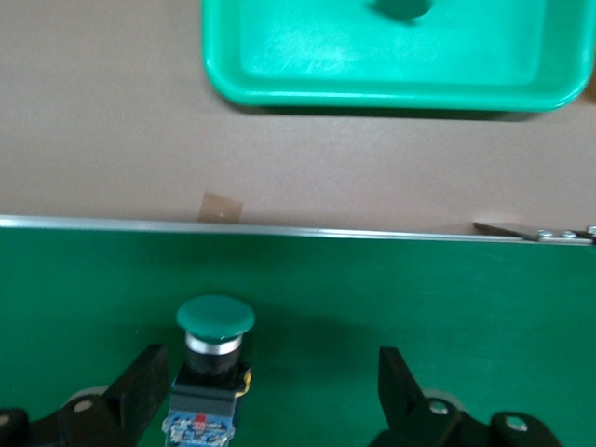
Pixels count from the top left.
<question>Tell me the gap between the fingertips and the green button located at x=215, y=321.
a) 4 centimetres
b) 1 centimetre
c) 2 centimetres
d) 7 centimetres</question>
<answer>a</answer>
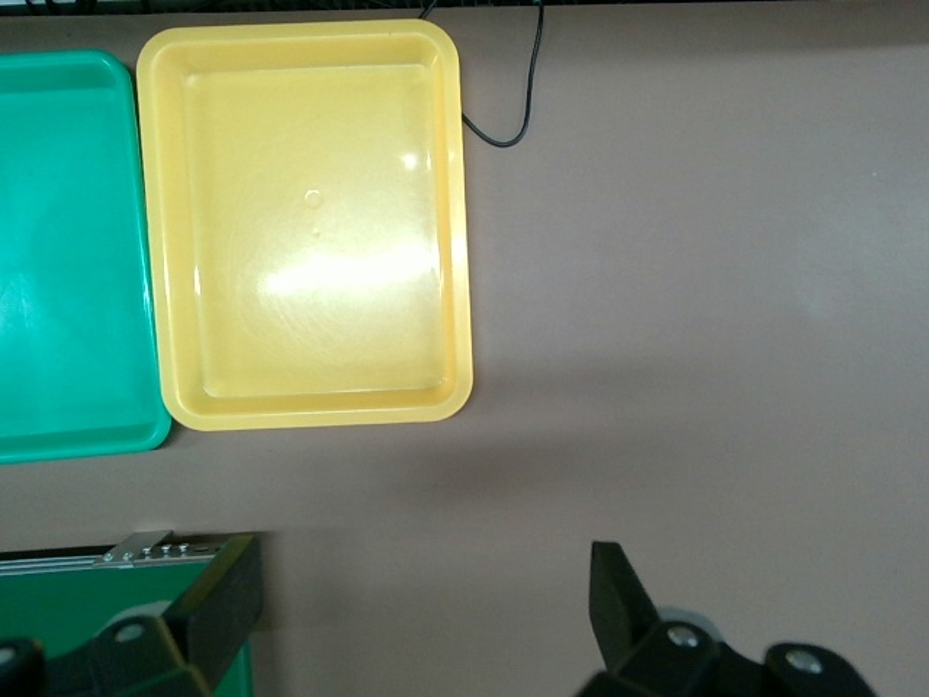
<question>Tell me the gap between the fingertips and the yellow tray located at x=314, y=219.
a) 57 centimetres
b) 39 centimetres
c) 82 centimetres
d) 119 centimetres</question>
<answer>b</answer>
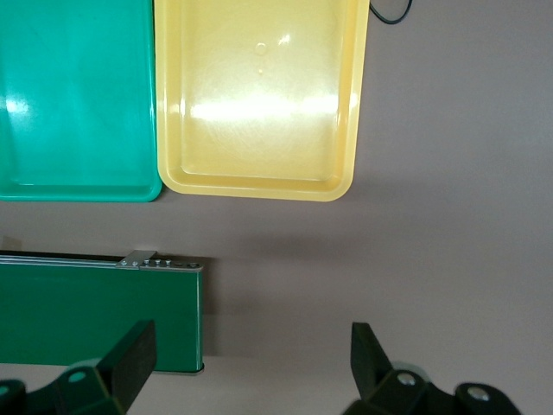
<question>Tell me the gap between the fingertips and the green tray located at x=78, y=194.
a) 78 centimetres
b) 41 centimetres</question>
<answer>b</answer>
